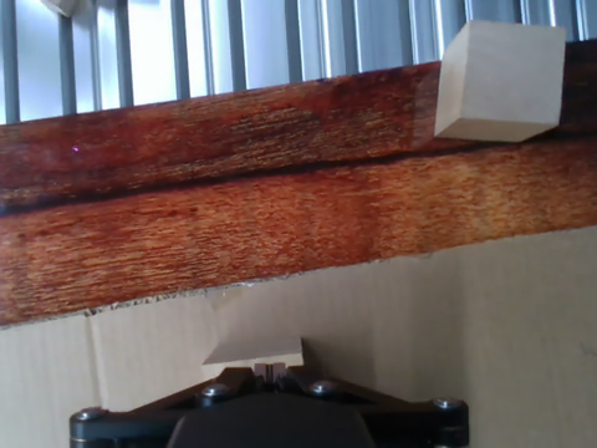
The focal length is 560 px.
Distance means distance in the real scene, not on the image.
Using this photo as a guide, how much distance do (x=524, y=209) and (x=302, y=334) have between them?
0.175m

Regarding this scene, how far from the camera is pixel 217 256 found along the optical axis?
1.273ft

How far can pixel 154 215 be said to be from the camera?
0.388m

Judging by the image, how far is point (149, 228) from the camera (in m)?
0.387

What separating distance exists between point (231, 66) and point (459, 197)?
0.603 feet

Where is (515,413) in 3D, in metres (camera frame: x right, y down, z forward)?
(0.144, 0.126, 0.381)

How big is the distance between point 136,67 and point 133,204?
9.7cm

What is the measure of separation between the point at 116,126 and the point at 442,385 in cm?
28.4

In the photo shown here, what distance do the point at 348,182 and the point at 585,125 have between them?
169mm

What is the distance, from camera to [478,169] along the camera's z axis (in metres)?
0.395

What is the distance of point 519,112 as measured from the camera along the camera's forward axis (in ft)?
1.101

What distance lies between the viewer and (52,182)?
38.7cm

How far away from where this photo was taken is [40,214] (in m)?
0.385

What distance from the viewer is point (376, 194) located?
393 mm

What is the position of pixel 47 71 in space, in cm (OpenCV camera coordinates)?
(-17.7, -10.7, 39.1)

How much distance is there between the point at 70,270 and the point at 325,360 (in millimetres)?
185

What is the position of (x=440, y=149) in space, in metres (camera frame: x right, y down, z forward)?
(0.099, -0.052, 0.395)

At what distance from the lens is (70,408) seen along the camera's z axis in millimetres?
374
